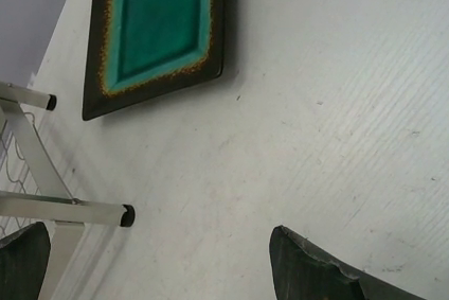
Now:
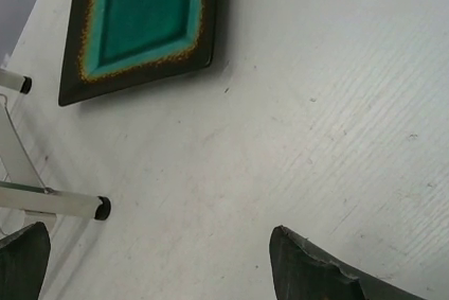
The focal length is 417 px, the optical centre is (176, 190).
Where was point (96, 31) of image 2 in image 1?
[114, 48]
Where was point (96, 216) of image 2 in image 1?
[122, 223]
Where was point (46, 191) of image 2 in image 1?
[73, 202]
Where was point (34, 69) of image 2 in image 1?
[58, 86]
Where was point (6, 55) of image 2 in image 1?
[32, 74]
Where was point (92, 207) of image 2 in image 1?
[118, 215]
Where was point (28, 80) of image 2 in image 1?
[53, 97]
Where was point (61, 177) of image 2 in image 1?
[88, 188]
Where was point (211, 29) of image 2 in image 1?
[220, 41]
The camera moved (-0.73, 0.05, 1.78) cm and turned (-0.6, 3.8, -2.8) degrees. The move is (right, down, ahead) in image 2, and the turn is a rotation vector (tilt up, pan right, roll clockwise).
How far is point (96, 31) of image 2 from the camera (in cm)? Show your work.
Same point in image 1: (114, 48)
Lens distortion: small
Corrected for the turn = (114, 48) rotated by (0.6, -3.8, 2.8) degrees = (92, 38)
Disparity in y = 38 - 31 = 7 px, too small to triangulate
Estimated depth ≈ 43.5 cm
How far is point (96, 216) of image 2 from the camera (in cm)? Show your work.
Same point in image 1: (122, 223)
Lens distortion: small
Corrected for the turn = (122, 223) rotated by (0.6, -3.8, 2.8) degrees = (92, 216)
Disparity in x = 92 - 96 = -4 px, too small to triangulate
Estimated depth ≈ 40.1 cm
